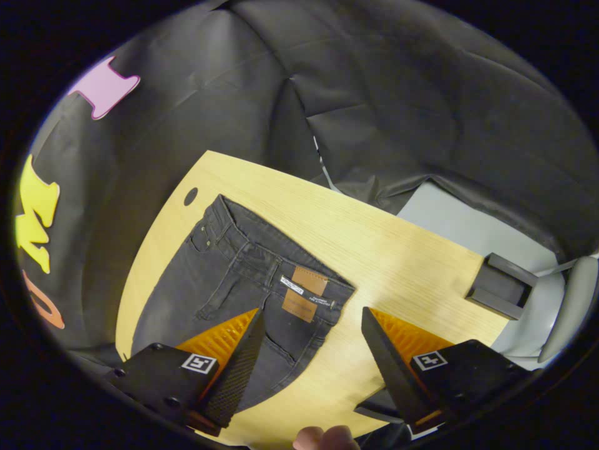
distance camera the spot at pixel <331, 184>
Roughly 42.1 inches from the viewpoint.
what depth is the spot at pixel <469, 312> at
I'd estimate 4.9 inches.
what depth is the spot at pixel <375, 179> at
Depth: 37.9 inches.
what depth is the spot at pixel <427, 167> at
The camera is 30.8 inches from the spot at pixel <427, 167>.
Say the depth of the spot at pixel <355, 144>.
31.7 inches.
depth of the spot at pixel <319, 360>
6.9 inches from the camera.
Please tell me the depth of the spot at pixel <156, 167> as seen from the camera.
Maybe 18.2 inches.
